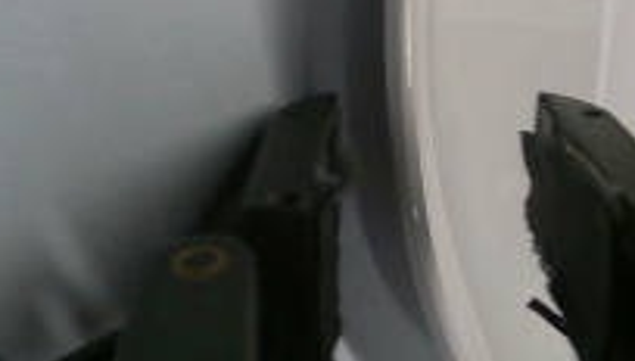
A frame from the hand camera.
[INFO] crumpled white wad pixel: No crumpled white wad in view
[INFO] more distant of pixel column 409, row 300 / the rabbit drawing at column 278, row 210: Not in frame
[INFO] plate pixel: column 530, row 20
